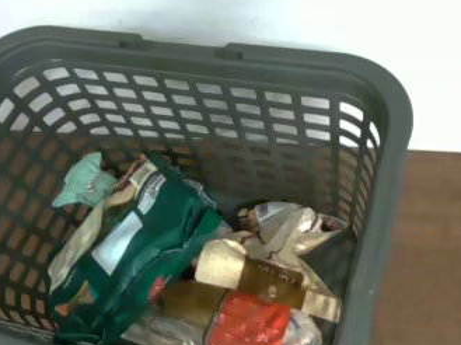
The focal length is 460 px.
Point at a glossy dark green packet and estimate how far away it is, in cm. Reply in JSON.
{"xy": [138, 240], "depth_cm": 44.5}
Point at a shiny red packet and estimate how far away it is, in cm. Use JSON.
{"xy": [250, 323], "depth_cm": 45.3}
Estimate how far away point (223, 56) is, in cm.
41.8
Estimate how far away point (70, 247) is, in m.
0.497
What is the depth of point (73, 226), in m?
0.588
